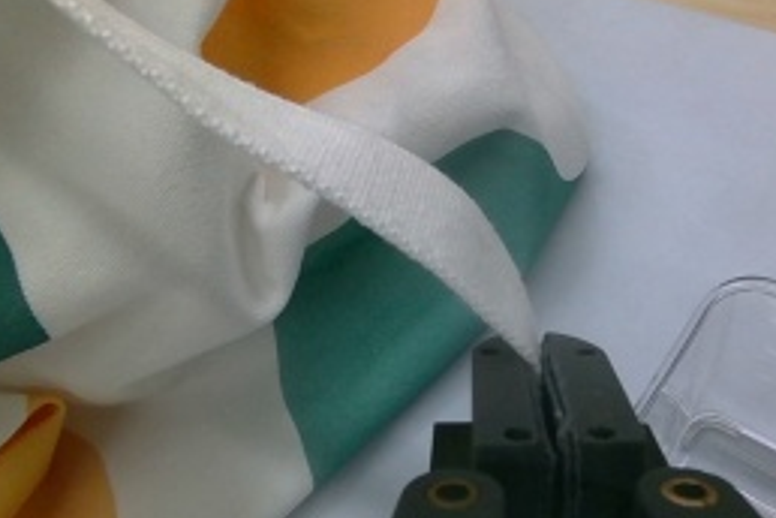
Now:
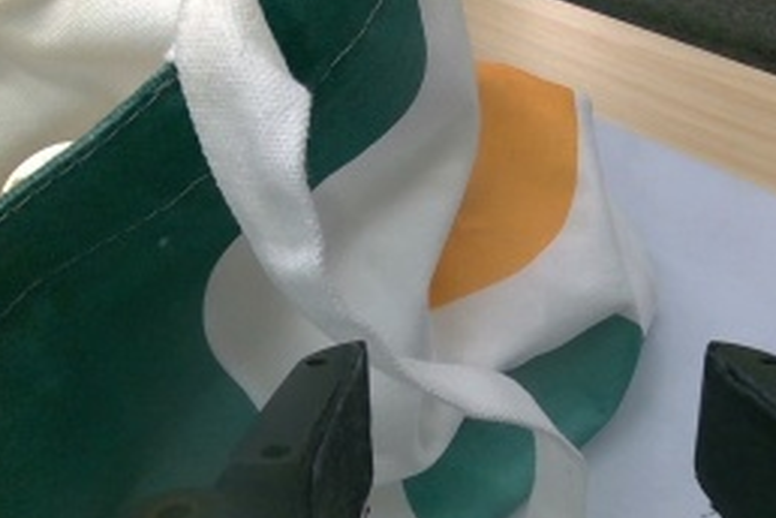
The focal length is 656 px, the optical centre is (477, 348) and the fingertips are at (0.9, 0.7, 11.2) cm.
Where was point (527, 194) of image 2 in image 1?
out of view
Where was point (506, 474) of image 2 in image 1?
[396, 354]
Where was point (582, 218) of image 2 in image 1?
[452, 8]
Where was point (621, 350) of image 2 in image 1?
[526, 185]
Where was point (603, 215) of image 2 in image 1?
[479, 0]
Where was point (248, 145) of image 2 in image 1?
out of view
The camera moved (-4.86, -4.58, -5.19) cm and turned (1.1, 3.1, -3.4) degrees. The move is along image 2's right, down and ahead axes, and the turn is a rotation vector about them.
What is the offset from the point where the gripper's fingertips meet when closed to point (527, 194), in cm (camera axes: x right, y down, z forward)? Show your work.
Match in image 1: out of view, so can't triangulate
Depth ≈ 23.6 cm
Right of the camera = (x - centre x) * depth / focal length = (527 - 477) * 23.6 / 656 = 1.8 cm
Down from the camera = (y - centre y) * depth / focal length = (194 - 348) * 23.6 / 656 = -5.5 cm
Offset = (right, down, depth) - fingertips = (1.8, -5.5, 23.6) - (0.9, 0.7, 11.2) = (0.9, -6.2, 12.4) cm
Would closing now pinch that exact spot? no
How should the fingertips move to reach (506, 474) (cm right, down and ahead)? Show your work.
Match in image 1: (396, 354)
Lens distortion: small
Without the rotation = (396, 354) rotated by (-1.1, -3.1, 3.4) degrees = (359, 361)
Shift in x = 359 - 506 = -147 px
Pixels from centre = 359 - 477 = -118 px
Depth = (focal length * move right - pixels from centre * move ahead) / shift = (656 * (-4.86) - (-118) * (-5.19)) / (-147) = (-3188.16 - 612.42) / (-147) = -3800.58 / (-147) = 25.9 cm
Right of the camera = (x - centre x) * depth / focal length = (506 - 477) * 25.9 / 656 = 1.1 cm
Down from the camera = (y - centre y) * depth / focal length = (474 - 348) * 25.9 / 656 = 5.0 cm
Offset = (right, down, depth) - fingertips = (1.1, 5.0, 25.9) - (0.9, 0.7, 11.2) = (0.2, 4.3, 14.7) cm
Would closing now pinch that exact spot? no
